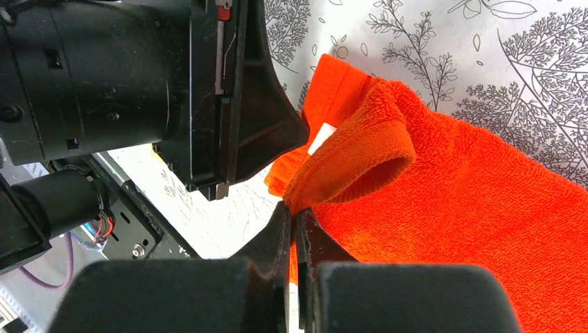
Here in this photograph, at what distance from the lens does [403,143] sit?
0.134 m

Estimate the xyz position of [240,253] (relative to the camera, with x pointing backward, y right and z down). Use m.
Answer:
(-0.083, -0.015, 0.023)

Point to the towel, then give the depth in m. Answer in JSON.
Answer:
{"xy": [471, 207], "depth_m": 0.177}

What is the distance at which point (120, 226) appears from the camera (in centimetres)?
33.7

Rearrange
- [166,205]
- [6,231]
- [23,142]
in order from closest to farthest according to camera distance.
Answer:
[23,142], [6,231], [166,205]

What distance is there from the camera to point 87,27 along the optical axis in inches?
3.78

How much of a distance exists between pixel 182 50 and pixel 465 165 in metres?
0.157

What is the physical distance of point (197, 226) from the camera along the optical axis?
301mm

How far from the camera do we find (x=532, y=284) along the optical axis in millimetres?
175

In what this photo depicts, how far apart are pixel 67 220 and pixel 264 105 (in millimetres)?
265

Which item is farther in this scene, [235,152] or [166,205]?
[166,205]

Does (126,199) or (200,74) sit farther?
(126,199)

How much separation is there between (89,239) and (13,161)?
0.348 meters

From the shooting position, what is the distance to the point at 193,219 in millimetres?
300

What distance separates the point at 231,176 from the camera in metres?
0.143

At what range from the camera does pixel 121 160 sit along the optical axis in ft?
1.027

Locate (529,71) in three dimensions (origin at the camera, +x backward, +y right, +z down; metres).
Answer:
(-0.161, 0.126, -0.053)

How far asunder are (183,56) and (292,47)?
0.114 meters
